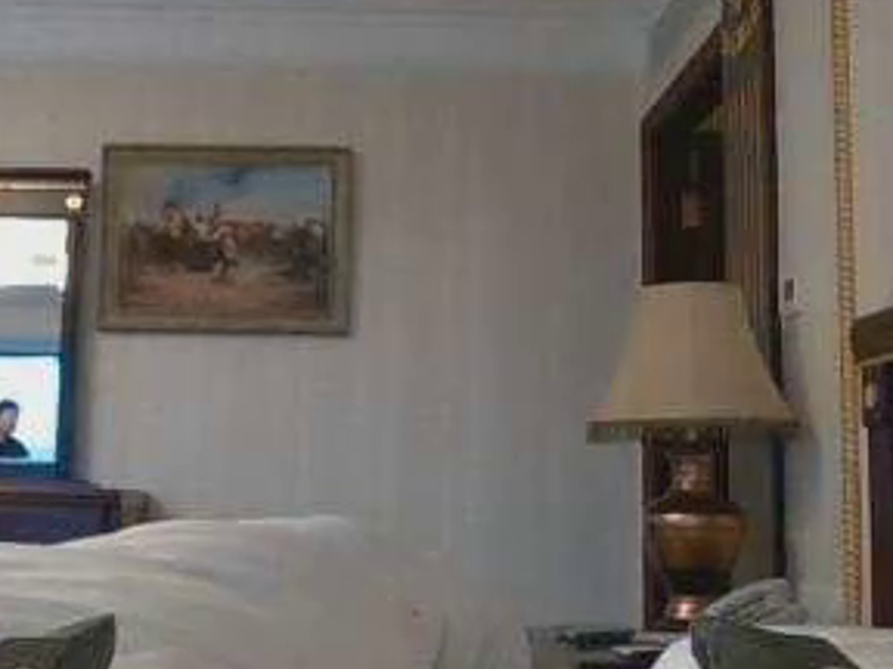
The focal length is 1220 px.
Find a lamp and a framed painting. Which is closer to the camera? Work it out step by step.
Lamp: at (689, 382), depth ≈ 236.3 cm
Framed painting: at (221, 236), depth ≈ 383.5 cm
Depths: 236.3 < 383.5
Answer: lamp
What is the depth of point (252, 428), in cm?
377.0
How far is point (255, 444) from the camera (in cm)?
376.4
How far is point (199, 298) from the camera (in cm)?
381.2
